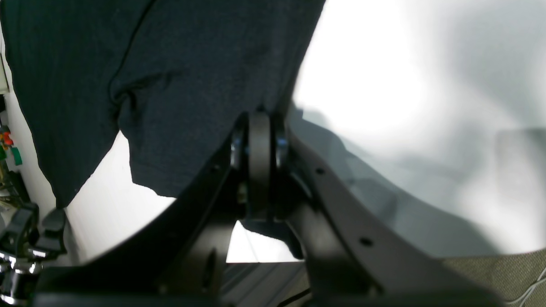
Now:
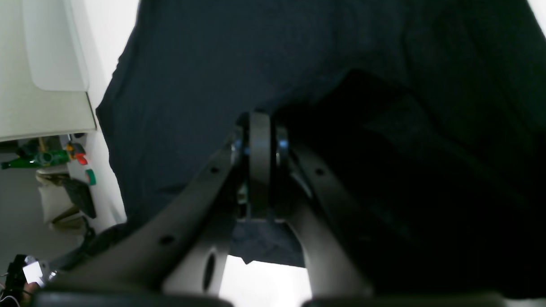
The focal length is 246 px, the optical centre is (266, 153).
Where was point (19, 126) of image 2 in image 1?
out of view
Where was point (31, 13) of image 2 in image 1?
out of view
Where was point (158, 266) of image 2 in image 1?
on the gripper
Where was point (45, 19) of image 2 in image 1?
out of view
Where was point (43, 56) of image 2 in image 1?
out of view
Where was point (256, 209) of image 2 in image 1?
on the gripper
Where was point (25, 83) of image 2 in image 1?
out of view
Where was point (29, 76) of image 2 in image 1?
out of view
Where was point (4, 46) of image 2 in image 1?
out of view
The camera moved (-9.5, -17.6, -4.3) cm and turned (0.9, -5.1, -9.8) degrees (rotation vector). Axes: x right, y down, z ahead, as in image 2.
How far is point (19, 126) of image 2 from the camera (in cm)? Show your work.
In image 1: out of view, so can't triangulate
Depth ~ 52.3 cm
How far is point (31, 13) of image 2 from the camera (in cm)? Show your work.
In image 1: out of view, so can't triangulate
Depth ~ 53.6 cm
